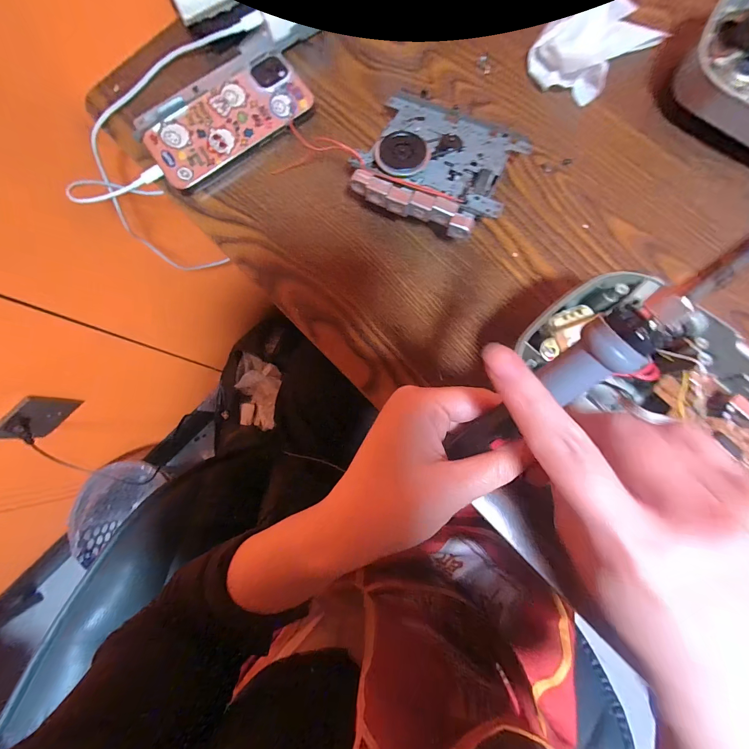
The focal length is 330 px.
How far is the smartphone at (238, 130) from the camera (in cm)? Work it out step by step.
Edges: (155, 164), (295, 71)
Actual size parallel to the image plane ≈ 14.5 cm
Apparent size = √((295 − 155)² + (164 − 71)²) = 168 px
Depth = focal length × actual size ÷ apparent size = 330 × 14.5 ÷ 168 = 28.5 cm
